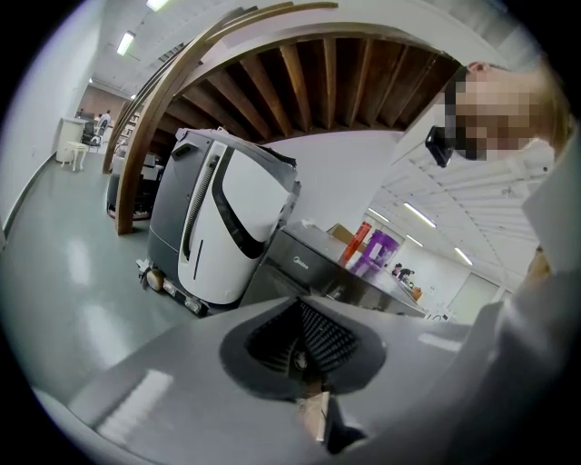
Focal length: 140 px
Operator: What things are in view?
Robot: Wooden staircase, grey-and-white wheeled machine, Midea appliance, black gripper, person, ceiling lights, white stool
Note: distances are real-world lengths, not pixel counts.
Operator: If I drew a straight line from the spot at (385, 131) to the spot at (238, 258), how long would it be? Reply in plain English.
Robot: The distance of the spot at (385, 131) from the spot at (238, 258) is about 2164 mm.
Operator: Need depth of the spot at (275, 163) from the camera. Reply in plain English.
Robot: In camera coordinates, the spot at (275, 163) has a depth of 557 mm.
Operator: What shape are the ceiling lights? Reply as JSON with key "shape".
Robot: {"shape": "long thin strips"}
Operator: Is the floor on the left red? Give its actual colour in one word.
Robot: Green
Operator: Depth to the spot at (251, 135), please. Reply in plain English.
Robot: The spot at (251, 135) lies at roughly 1601 mm from the camera.
Operator: What is the distance between the spot at (184, 181) and the point at (308, 269), measured point to point? Reply in plain English.
Robot: The direct distance between the spot at (184, 181) and the point at (308, 269) works out to 639 mm.
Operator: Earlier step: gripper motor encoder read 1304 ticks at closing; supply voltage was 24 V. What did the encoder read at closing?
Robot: 1304 ticks
